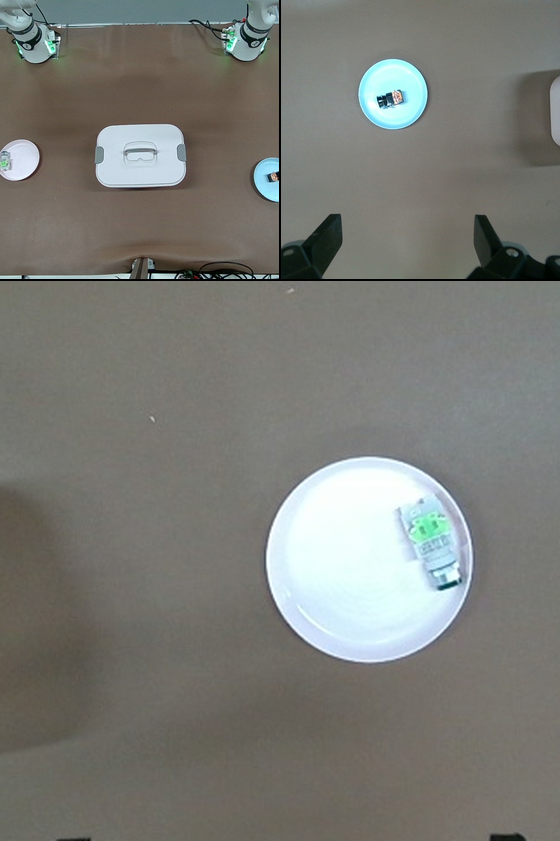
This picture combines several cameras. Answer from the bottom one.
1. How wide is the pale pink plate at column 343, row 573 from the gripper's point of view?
7.2 inches
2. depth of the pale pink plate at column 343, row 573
24.5 inches
